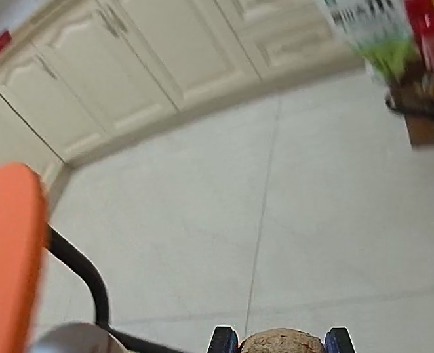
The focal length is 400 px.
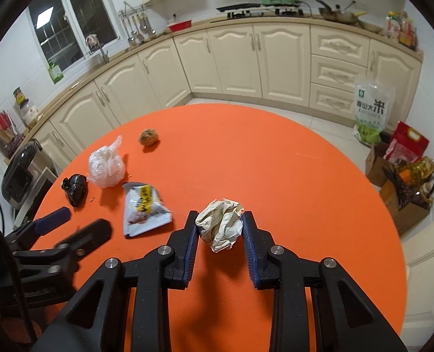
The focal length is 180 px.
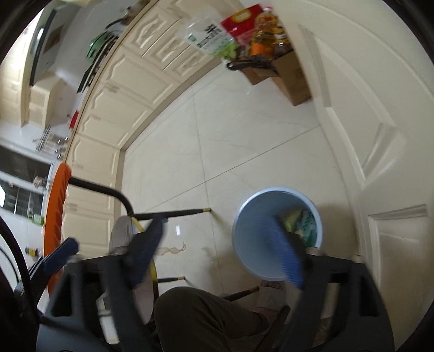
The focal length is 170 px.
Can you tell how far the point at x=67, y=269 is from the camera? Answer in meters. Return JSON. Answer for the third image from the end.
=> {"answer_m": 1.58}
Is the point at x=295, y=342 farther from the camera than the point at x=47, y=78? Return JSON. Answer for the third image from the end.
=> {"answer": false}
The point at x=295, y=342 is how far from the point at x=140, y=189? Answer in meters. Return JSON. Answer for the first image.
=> {"answer_m": 1.60}
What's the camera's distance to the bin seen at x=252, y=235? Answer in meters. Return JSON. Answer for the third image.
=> {"answer_m": 0.52}
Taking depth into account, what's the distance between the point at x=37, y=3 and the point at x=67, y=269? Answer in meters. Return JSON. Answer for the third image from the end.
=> {"answer_m": 1.51}
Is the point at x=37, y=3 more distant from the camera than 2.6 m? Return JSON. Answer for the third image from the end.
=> {"answer": false}
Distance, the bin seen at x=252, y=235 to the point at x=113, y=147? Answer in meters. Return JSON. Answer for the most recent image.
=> {"answer_m": 1.99}
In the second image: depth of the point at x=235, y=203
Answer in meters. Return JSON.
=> {"answer_m": 0.12}
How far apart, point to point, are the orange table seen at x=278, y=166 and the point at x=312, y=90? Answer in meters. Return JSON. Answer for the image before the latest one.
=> {"answer_m": 1.27}
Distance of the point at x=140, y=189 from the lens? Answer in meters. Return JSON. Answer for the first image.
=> {"answer_m": 1.67}
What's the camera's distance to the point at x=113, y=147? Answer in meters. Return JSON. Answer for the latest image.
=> {"answer_m": 1.81}
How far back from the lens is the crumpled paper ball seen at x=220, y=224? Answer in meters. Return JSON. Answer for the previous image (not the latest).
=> {"answer_m": 0.11}
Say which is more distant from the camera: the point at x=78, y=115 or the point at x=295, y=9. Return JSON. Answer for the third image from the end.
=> {"answer": "point at x=78, y=115"}
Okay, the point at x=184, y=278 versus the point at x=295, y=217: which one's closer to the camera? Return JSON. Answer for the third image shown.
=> {"answer": "point at x=295, y=217"}
